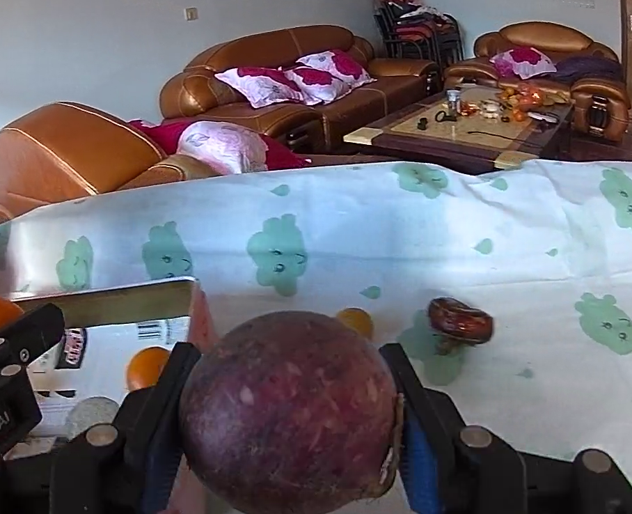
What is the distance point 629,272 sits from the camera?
0.900 feet

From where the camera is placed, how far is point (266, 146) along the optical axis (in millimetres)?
1477

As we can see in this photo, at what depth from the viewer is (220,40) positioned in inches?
106.67

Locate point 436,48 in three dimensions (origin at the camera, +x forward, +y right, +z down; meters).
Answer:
(3.503, 1.136, -1.901)

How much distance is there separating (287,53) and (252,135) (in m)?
1.739

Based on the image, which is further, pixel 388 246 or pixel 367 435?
pixel 388 246

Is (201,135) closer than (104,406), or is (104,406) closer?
(104,406)

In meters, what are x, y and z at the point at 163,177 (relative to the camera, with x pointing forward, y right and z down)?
(1.084, -0.409, -0.212)

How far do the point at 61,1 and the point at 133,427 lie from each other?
2629 mm

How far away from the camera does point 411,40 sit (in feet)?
11.731

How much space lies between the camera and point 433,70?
335.0 cm

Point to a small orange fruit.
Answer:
(149,366)

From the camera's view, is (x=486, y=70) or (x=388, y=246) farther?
(x=486, y=70)

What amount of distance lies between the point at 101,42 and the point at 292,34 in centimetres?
146.9

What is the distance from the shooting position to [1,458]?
0.204 feet

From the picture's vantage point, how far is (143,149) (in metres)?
1.152

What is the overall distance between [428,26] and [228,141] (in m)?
3.045

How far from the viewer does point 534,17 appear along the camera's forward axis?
323.7cm

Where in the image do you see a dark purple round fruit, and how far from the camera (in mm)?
[289, 415], 79 mm
